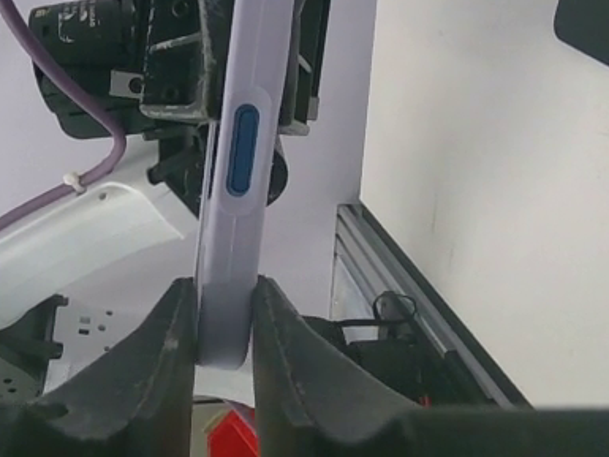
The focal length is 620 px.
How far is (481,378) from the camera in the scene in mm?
502

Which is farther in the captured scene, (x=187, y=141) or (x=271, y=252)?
(x=271, y=252)

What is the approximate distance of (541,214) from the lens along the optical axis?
41.2 cm

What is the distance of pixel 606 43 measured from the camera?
335 mm

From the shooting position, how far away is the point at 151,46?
217 millimetres

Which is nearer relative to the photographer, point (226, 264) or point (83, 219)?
point (226, 264)

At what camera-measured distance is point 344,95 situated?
2.623 ft

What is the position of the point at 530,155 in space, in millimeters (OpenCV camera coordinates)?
(146, -48, 420)

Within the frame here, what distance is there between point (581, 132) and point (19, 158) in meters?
0.632

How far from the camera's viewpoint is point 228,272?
138mm

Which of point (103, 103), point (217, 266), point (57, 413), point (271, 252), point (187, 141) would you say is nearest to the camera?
point (57, 413)

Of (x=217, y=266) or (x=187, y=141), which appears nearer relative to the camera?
(x=217, y=266)

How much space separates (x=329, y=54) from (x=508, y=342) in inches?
17.77

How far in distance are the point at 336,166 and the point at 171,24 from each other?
631mm

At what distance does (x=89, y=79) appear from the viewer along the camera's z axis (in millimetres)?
290

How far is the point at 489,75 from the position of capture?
0.466 m

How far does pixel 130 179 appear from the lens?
13.55 inches

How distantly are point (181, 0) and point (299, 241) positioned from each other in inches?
26.59

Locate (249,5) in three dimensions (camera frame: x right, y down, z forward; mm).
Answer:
(-11, -45, 122)

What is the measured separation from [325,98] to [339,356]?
727 mm

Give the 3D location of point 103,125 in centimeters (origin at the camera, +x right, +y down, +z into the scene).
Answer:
(-10.6, -5.4, 31.5)

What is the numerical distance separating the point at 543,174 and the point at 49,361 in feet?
1.183

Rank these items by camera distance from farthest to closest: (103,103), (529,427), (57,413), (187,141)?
(187,141) > (103,103) > (57,413) > (529,427)
